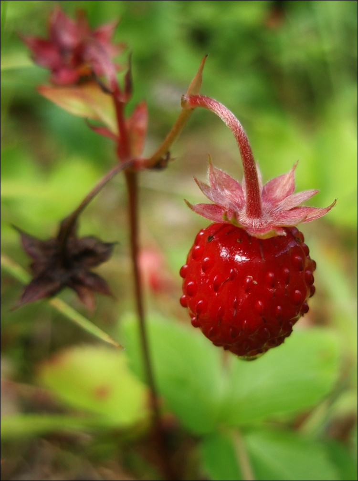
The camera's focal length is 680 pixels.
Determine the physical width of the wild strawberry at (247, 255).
1.0 cm.
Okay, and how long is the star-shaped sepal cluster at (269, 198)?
1.2 cm.
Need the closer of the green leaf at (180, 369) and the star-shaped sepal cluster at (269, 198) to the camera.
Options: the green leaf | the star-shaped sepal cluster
the star-shaped sepal cluster
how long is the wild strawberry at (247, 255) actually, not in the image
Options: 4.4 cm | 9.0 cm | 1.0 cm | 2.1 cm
2.1 cm
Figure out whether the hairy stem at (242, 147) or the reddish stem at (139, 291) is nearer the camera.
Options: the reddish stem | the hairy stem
the hairy stem
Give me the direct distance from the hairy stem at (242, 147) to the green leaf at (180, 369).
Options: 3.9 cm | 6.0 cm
3.9 cm
